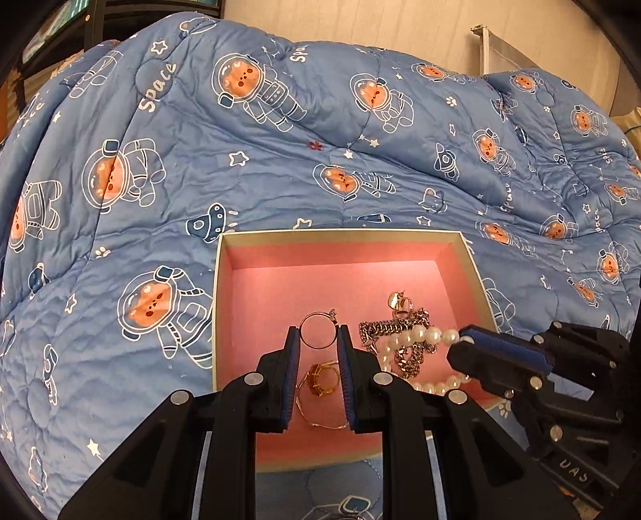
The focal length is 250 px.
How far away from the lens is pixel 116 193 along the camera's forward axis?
7.59 inches

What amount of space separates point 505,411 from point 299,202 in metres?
0.318

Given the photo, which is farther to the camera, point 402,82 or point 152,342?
point 402,82

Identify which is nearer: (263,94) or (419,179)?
(263,94)

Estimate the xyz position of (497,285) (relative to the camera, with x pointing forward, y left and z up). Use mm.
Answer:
(228, -203, -18)

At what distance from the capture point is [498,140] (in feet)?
1.132

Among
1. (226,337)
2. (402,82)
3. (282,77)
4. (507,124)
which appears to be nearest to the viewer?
(226,337)

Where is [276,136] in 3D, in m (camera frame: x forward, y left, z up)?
(0.291, 0.058, 0.178)

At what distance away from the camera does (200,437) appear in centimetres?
6.1

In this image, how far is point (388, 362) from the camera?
0.174 metres

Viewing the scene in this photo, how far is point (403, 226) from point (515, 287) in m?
0.164

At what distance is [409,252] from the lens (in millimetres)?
213

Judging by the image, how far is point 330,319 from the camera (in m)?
0.189

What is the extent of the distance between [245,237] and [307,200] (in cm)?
13.9

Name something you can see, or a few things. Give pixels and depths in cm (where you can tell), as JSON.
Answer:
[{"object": "heart charm", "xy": [396, 300], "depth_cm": 20.3}, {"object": "pearl strand", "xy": [416, 334]}, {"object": "thin ring earring", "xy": [318, 331]}]

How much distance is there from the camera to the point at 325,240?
0.591 feet

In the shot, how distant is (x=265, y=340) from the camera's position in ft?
0.568

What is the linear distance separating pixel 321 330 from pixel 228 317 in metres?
0.071
